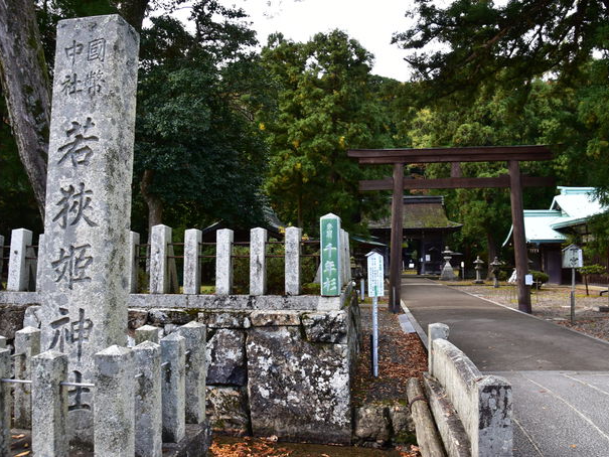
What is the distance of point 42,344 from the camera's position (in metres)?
3.37

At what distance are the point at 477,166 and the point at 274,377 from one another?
2549cm

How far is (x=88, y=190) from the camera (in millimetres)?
3377

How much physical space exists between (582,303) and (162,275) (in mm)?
14882

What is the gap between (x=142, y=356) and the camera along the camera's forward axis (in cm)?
272

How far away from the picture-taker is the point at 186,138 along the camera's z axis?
13.1 meters

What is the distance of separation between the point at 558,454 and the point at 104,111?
15.2 ft

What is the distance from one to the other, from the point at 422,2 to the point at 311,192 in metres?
11.4

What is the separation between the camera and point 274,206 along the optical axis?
2333cm

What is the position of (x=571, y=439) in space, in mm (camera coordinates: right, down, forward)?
(2407, 1902, 3946)

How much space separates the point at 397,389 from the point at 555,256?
77.2 feet

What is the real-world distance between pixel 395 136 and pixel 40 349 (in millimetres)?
30837

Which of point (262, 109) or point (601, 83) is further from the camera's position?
point (262, 109)

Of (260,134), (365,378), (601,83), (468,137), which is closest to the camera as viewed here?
(365,378)

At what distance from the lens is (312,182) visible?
20827 mm

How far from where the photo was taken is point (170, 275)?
242 inches

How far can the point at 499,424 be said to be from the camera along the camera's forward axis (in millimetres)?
2868

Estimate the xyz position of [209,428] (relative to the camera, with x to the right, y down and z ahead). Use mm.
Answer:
(-780, 1647, 3618)

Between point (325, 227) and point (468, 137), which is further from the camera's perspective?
point (468, 137)

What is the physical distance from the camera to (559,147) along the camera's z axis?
1087 cm

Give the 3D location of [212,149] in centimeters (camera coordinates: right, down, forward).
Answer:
(-290, -251, 1392)

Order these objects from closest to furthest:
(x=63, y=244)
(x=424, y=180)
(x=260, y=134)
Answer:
(x=63, y=244)
(x=424, y=180)
(x=260, y=134)
